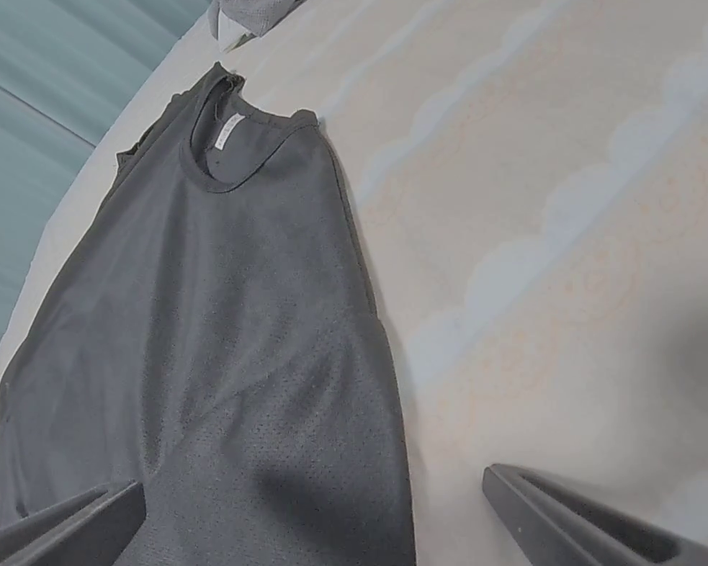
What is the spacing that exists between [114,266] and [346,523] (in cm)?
31.1

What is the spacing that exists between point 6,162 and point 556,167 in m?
2.034

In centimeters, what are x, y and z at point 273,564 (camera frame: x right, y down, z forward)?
(-2.2, 8.4, 9.2)

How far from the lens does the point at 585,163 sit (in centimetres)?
10.0

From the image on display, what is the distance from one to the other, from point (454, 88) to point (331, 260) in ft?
0.295

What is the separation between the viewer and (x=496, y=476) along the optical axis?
0.078 metres

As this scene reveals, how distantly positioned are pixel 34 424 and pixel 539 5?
0.500m

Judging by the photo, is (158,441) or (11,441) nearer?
(158,441)

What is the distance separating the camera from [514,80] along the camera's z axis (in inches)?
5.10

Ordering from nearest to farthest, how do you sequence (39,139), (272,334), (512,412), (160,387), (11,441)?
(512,412)
(272,334)
(160,387)
(11,441)
(39,139)

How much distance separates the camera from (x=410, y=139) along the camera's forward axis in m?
0.150

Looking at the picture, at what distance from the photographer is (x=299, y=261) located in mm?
152

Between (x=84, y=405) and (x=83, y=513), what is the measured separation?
0.710 ft

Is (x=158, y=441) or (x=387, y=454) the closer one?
(x=387, y=454)

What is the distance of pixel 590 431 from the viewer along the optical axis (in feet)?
0.249

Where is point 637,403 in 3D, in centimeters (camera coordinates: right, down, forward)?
(6.5, 2.6, 7.2)

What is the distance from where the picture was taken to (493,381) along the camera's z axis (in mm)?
94

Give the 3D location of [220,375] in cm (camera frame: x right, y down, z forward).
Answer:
(-5.5, 3.9, 14.7)

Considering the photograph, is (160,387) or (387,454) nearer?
(387,454)

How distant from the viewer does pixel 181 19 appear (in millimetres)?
1179

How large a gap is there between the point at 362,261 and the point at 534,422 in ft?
0.256

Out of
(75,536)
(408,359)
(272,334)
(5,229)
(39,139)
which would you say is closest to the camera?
(75,536)

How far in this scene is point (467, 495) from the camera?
3.34 inches
